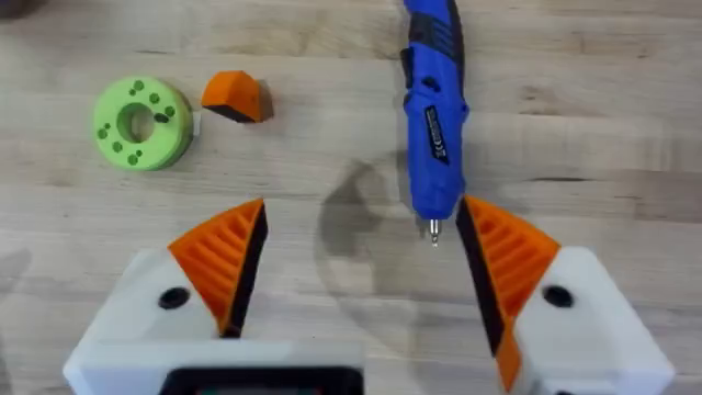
What's the distance to point (79,189) from the camera position (centimeters)? Digits only.
39.8
What's the distance to point (475,112) from the camera position (centimeters)? Digits only.
37.4
What's the distance to point (55,362) from the camera position (centimeters)? Digits only.
40.4
What's the distance to point (268,254) from the camera position (centimeters)? Digits only.
38.8
What's the distance to point (415,189) from the camera position (centimeters)? Digits only.
34.3
What's the distance to point (359,71) from the camera position (centimeters)? Digits only.
38.0
What distance separates point (301,53) from the camera (centimeters)? Digits only.
38.3
Distance from point (359,71) to point (79,189) (centimeters)? Digits only.
30.0
